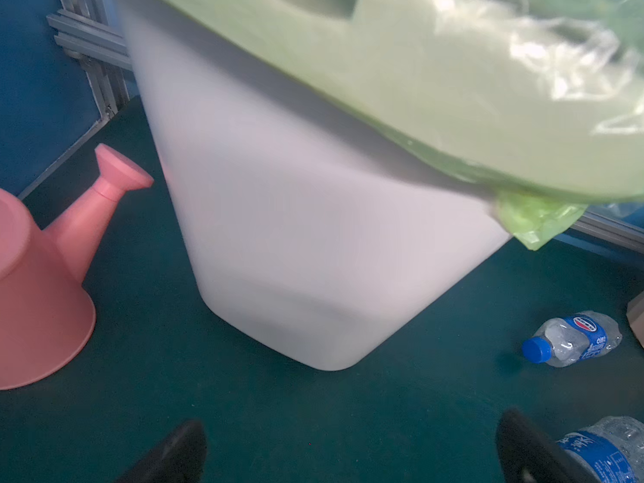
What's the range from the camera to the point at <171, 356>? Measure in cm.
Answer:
Approximately 27.6 centimetres.
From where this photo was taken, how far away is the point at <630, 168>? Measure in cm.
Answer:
Approximately 6.1 centimetres.
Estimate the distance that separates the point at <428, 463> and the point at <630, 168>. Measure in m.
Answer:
Approximately 0.306 metres.
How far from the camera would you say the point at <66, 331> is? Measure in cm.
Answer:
Approximately 24.2 centimetres.
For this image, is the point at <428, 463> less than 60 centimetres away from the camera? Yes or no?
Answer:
Yes.
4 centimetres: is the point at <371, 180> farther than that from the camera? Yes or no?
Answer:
Yes.
